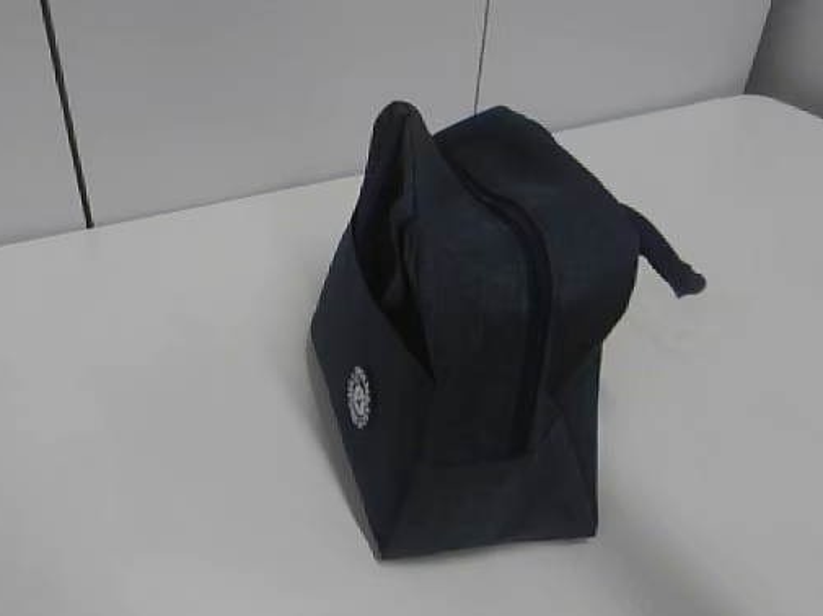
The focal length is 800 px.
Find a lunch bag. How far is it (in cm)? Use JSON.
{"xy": [483, 343], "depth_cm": 33.4}
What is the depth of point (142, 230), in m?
0.634
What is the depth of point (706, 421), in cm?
46.0
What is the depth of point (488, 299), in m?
0.326
